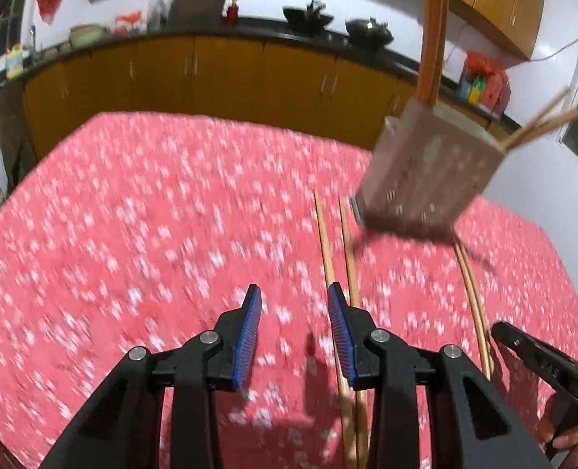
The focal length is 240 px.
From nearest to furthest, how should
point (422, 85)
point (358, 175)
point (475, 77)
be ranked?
point (422, 85) → point (358, 175) → point (475, 77)

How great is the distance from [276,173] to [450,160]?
0.638 feet

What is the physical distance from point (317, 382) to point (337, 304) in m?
0.078

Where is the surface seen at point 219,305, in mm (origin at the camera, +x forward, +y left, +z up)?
(166, 50, -51)

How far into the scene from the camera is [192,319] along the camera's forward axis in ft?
0.504

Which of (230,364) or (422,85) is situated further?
(422,85)

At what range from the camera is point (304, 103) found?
3.983 feet

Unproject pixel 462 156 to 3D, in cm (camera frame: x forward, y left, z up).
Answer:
(17.8, -16.1, 7.2)

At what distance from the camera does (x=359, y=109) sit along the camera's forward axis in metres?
1.225

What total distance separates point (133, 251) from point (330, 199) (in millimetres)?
209

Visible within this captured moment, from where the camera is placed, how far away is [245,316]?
0.095 m

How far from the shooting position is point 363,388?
0.217 feet

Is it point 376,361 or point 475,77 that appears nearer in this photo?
point 376,361

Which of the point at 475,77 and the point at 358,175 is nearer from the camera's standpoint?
the point at 358,175

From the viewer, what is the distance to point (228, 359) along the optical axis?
7.2 centimetres

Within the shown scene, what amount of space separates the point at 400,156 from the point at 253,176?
16.1 cm

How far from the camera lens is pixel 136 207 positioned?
0.207m

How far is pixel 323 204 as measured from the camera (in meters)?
0.265

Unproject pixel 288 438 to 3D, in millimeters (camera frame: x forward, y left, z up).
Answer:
(112, 1, -126)

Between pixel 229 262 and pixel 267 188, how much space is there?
105 mm

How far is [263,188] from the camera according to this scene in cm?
26.3

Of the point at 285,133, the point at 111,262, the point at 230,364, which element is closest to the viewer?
the point at 230,364
